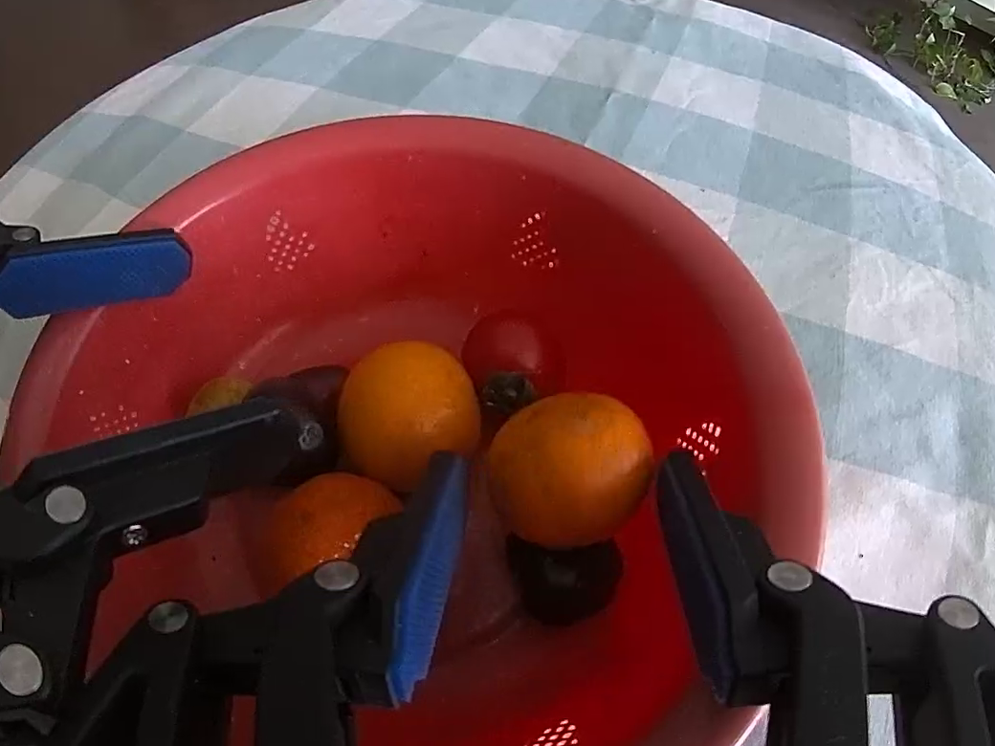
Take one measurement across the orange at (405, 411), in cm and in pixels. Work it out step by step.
Physical size ≈ 3.7 cm
Edges: (344, 451), (466, 373)
Size in the image = √((466 − 344)² + (451 − 373)²) = 145 px
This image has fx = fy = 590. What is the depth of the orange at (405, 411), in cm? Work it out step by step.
Distance = focal length × physical size / size in the image = 590 × 3.7 / 145 = 15.1 cm
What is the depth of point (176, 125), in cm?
25.3
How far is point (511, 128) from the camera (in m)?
0.171
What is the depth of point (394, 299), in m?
0.192
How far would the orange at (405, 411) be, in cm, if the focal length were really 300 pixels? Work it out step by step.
Distance = focal length × physical size / size in the image = 300 × 3.7 / 145 = 7.7 cm
